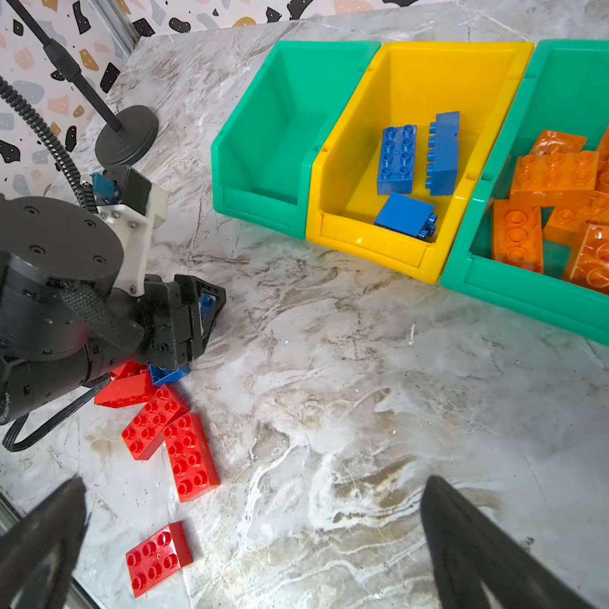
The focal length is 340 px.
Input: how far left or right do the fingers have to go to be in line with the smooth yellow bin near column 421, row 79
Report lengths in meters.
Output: right 0.153 m
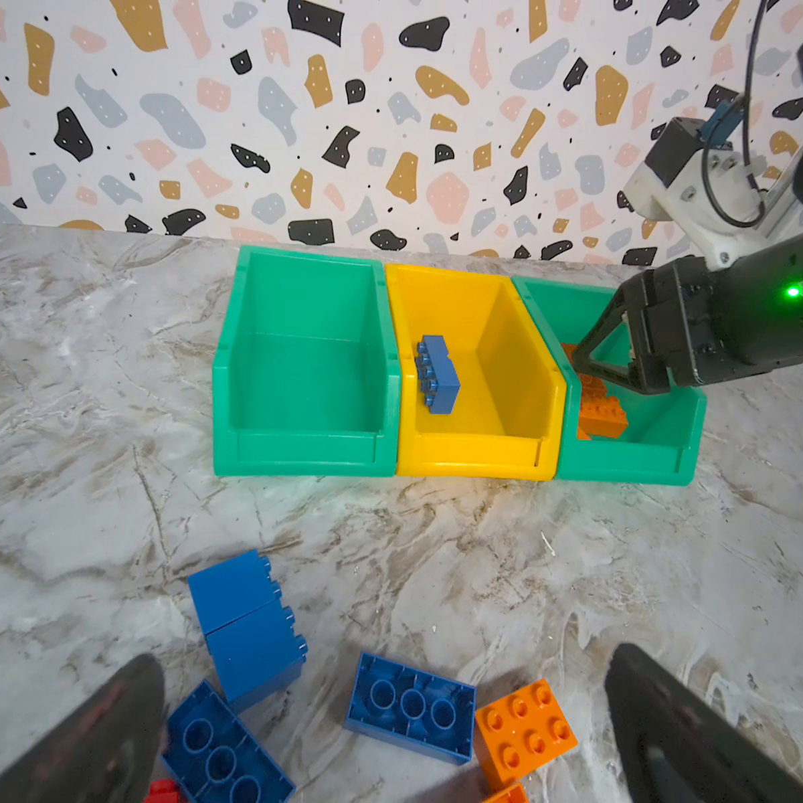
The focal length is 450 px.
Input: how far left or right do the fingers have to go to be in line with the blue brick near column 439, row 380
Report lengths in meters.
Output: right 0.045 m
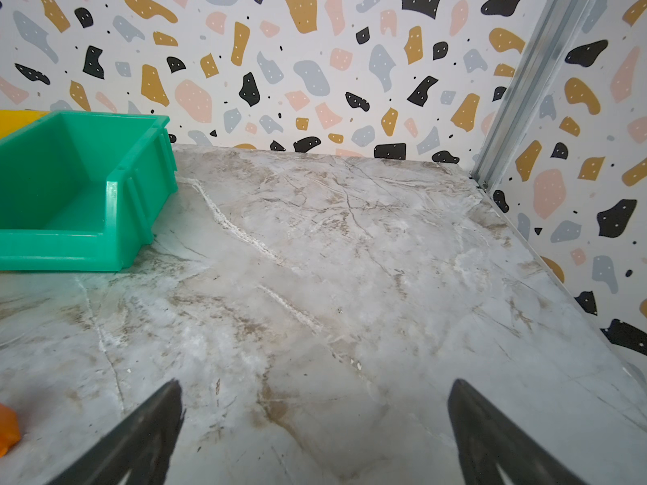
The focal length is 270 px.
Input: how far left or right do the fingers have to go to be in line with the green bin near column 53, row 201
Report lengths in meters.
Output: left 0.281 m
